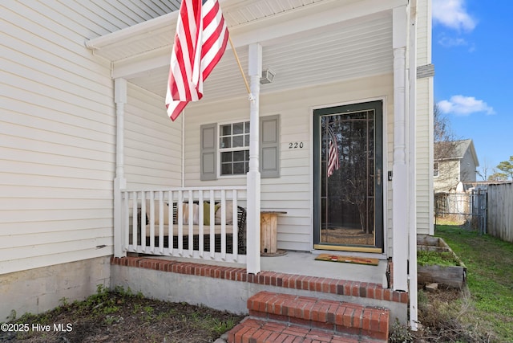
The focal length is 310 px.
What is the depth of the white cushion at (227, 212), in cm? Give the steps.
Edges: (227, 200), (227, 224)
True size ≈ 33.7 cm
Size in pixels = 224 − 200 = 24 px
Depth = focal length × true size ÷ size in pixels = 310 × 33.7 ÷ 24 = 435.3 cm
